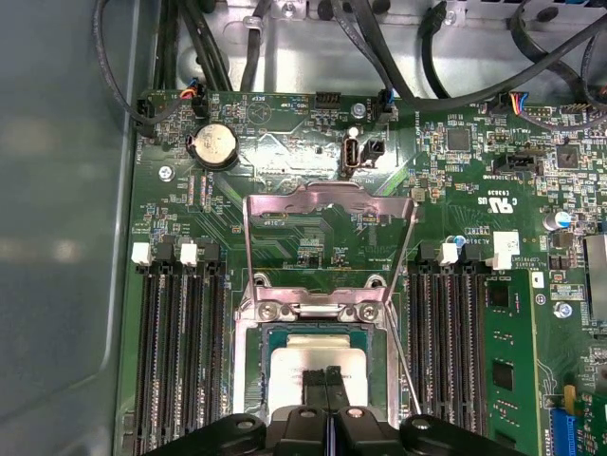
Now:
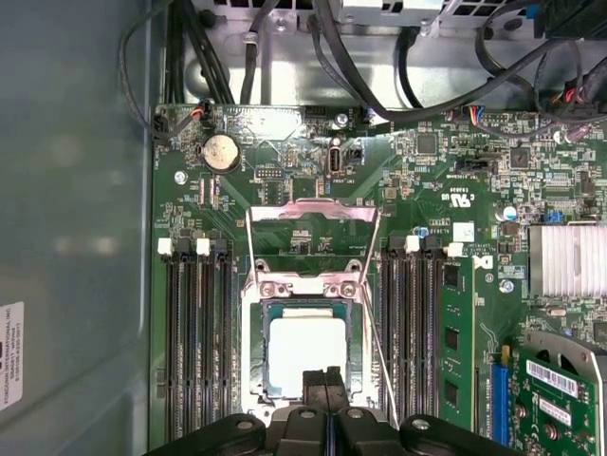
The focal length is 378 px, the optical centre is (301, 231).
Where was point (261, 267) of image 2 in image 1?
[261, 282]
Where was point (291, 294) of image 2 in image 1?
[298, 316]
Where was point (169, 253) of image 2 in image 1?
[146, 261]
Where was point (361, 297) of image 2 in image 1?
[385, 322]
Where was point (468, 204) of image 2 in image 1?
[510, 210]
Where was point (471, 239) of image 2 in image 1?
[516, 252]
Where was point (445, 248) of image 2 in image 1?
[488, 260]
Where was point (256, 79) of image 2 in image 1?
[259, 69]
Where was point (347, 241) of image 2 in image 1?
[366, 253]
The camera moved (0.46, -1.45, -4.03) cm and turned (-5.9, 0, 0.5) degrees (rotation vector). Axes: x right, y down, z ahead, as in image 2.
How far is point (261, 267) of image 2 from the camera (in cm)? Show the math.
Same point in image 1: (261, 282)
Lens distortion: small
Without the rotation = (261, 282) rotated by (5.9, 0, -0.5) degrees = (262, 243)
Disparity in y = 243 - 267 = -24 px
Pixels from centre = 243 - 231 = 12 px
Depth = (focal length * move down - pixels from centre * move ahead) / disparity = (378 * (-1.45) - 12 * (-4.03)) / (-24) = (-548.1 - (-48.36)) / (-24) = -499.74 / (-24) = 20.8 cm
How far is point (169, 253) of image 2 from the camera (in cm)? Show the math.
Same point in image 1: (146, 261)
Lens distortion: small
Without the rotation = (146, 261) rotated by (5.9, 0, -0.5) degrees = (147, 223)
Disparity in y = 223 - 253 = -30 px
Pixels from centre = 223 - 231 = -8 px
Depth = (focal length * move down - pixels from centre * move ahead) / disparity = (378 * (-1.45) - (-8) * (-4.03)) / (-30) = (-548.1 - 32.24) / (-30) = -580.34 / (-30) = 19.3 cm
